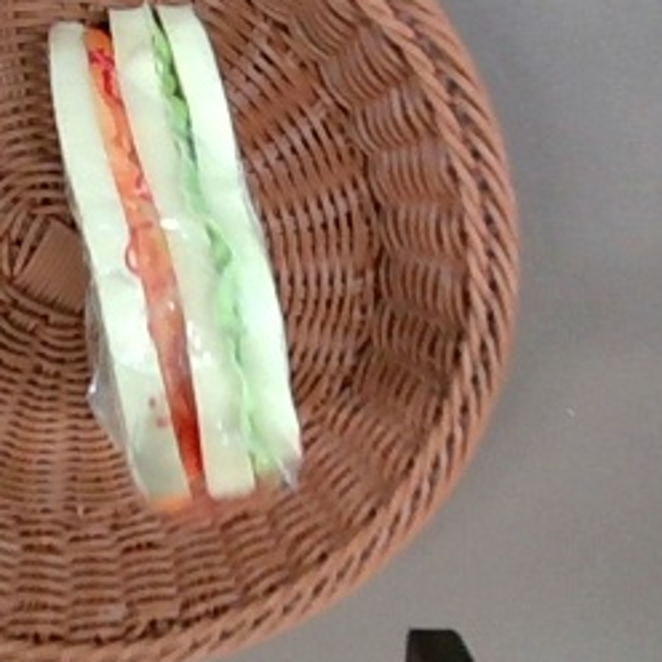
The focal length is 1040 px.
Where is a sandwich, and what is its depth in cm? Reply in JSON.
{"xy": [193, 367], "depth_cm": 27.3}
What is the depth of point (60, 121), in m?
0.30
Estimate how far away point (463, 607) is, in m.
0.44
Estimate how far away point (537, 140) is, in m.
0.36
